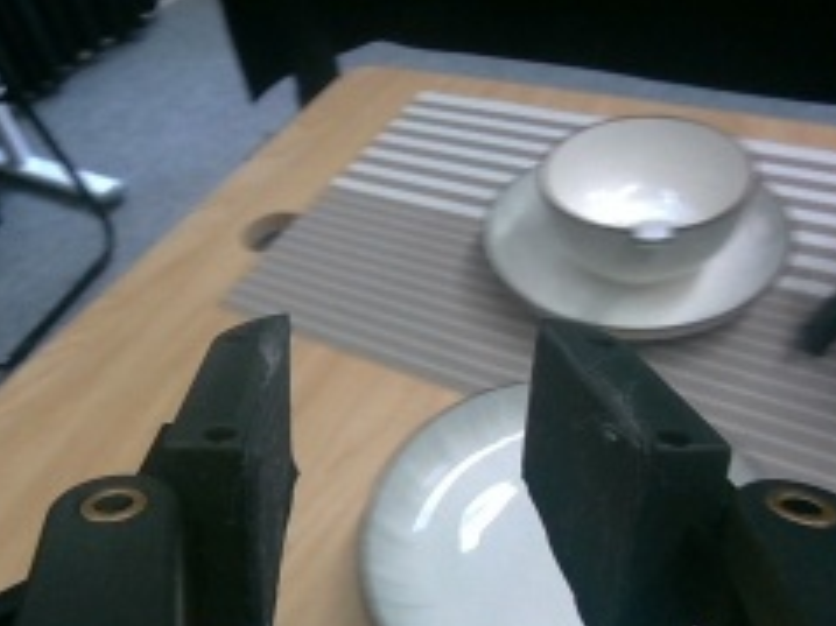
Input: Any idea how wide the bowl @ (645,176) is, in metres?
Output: Around 0.12 m, I'd say.
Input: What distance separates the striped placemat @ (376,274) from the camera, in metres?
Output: About 0.53 m.
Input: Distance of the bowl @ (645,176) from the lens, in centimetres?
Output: I'd say 47 cm.
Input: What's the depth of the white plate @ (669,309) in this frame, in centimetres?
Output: 44 cm from the camera.
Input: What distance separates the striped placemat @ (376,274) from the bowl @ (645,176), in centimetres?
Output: Roughly 18 cm.
